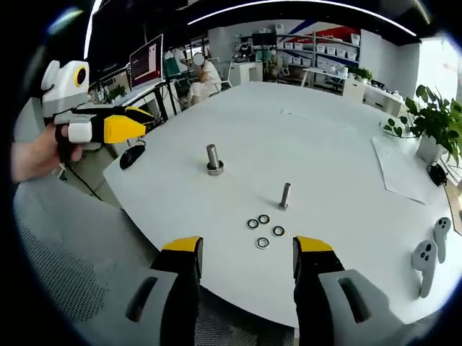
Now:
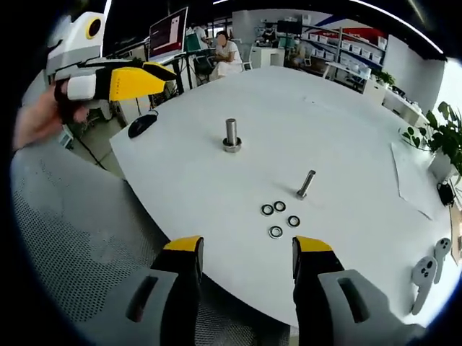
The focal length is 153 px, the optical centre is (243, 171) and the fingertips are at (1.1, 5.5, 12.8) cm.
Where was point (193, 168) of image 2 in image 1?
[182, 193]
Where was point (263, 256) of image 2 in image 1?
[253, 265]
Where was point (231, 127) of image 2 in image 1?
[212, 153]
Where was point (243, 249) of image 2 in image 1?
[234, 261]
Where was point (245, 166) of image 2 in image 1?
[228, 185]
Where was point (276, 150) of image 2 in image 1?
[257, 167]
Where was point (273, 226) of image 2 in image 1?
[260, 238]
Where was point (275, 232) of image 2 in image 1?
[262, 243]
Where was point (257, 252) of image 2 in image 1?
[247, 263]
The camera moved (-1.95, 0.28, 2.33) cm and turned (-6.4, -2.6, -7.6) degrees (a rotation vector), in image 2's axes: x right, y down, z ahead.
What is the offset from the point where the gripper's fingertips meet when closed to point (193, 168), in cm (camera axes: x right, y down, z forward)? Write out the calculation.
In image 1: (182, 193)
Lens distortion: small
Corrected for the turn = (182, 193) rotated by (6.4, 2.6, 7.6) degrees = (189, 168)
Shift in x = 189 - 193 = -4 px, too small to triangulate
Estimated depth ~ 28.3 cm
Right of the camera ~ -9.4 cm
Down from the camera ~ -0.6 cm
From the fingertips = (right, down, depth) - fingertips = (-9.4, -0.6, 28.3) - (1.1, 5.5, 12.8) = (-10.5, -6.1, 15.5) cm
Would the fingertips close on that exact spot? no
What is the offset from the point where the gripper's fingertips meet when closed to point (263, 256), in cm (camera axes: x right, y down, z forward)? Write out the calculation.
In image 1: (253, 265)
Lens distortion: too large to triangulate
Estimated depth ~ 17.9 cm
Right of the camera ~ 2.6 cm
Down from the camera ~ 11.2 cm
From the fingertips = (right, down, depth) - fingertips = (2.6, 11.2, 17.9) - (1.1, 5.5, 12.8) = (1.5, 5.7, 5.1) cm
Would the fingertips close on that exact spot? no
